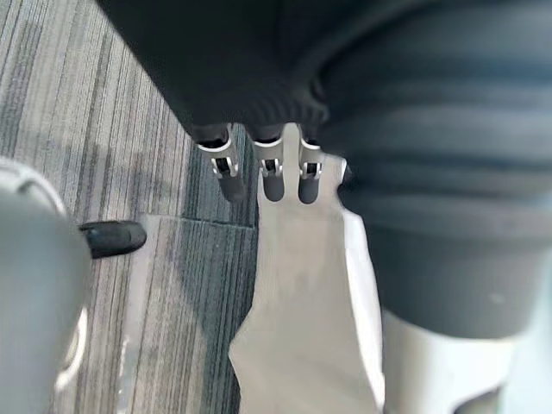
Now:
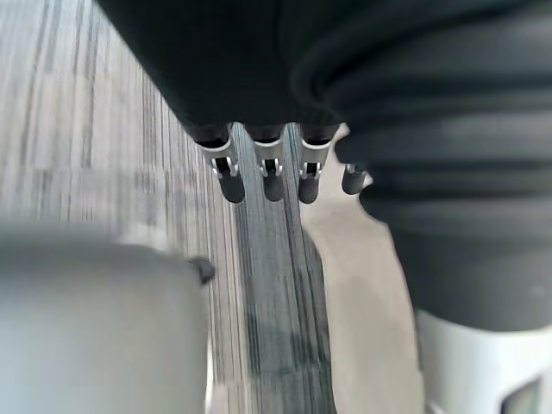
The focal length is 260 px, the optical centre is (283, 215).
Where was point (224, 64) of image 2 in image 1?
on the gripper
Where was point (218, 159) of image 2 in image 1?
on the gripper
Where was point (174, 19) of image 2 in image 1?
on the gripper
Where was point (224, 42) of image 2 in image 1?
on the gripper
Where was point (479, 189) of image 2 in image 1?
on the gripper
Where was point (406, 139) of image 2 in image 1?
on the gripper
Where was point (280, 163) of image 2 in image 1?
on the gripper
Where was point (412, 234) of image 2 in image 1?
on the gripper
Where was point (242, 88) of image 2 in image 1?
on the gripper
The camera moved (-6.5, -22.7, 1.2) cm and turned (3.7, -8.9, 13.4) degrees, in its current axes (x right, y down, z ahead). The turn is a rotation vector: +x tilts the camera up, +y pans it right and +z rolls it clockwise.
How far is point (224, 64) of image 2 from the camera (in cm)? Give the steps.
Same point in image 1: it moves with the camera, so can't triangulate
Depth by eye ≈ 7.2 cm
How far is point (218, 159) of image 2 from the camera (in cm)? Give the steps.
Same point in image 1: it moves with the camera, so can't triangulate
Depth by eye ≈ 14.8 cm
